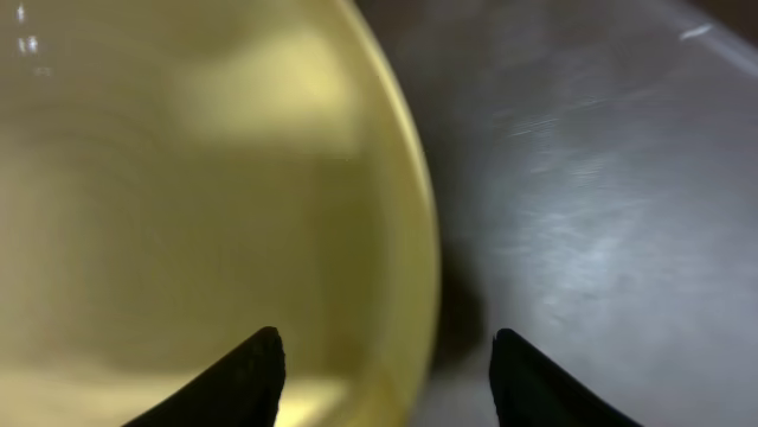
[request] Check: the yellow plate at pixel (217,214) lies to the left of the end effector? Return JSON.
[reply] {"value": true}
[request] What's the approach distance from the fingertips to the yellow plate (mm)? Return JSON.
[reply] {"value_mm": 22}
